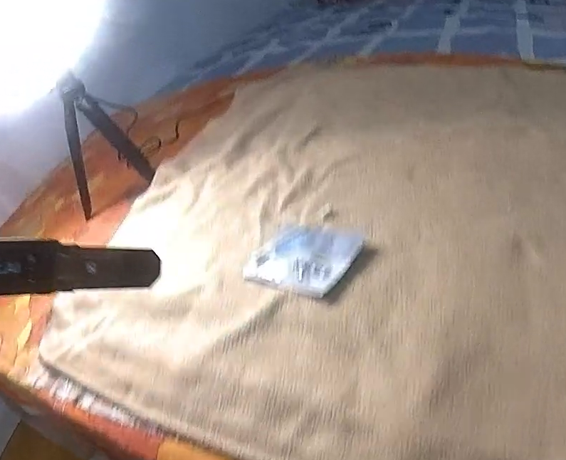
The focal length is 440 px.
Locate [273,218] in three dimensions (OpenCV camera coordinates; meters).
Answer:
(-0.008, -0.009, 0.367)

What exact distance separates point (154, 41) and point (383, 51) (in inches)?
25.93

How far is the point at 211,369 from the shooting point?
269mm

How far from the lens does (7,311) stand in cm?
48.3

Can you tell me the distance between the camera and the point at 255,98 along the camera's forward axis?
60.3 centimetres

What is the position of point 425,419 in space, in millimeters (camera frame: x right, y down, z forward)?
(72, 93, 196)

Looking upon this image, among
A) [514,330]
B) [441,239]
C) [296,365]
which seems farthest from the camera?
[441,239]

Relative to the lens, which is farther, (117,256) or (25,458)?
(25,458)

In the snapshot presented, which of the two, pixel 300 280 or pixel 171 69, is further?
pixel 171 69

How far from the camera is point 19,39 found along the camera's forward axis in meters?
0.405

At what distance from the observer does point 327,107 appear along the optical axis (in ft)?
1.657

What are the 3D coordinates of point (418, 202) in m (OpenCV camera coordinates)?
(0.102, -0.024, 0.325)

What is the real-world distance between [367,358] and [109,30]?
3.559ft

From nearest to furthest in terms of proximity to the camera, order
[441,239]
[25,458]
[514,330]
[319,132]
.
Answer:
[514,330]
[441,239]
[319,132]
[25,458]

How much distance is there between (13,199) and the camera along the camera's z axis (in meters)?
0.821

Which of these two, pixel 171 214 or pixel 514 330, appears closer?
pixel 514 330

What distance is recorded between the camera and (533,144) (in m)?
0.344

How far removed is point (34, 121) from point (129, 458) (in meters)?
0.844

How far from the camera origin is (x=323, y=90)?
549 millimetres

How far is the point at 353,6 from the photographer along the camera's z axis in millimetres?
1232

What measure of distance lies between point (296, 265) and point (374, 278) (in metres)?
0.057

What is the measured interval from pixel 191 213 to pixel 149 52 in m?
0.874

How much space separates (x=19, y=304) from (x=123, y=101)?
71.6 centimetres
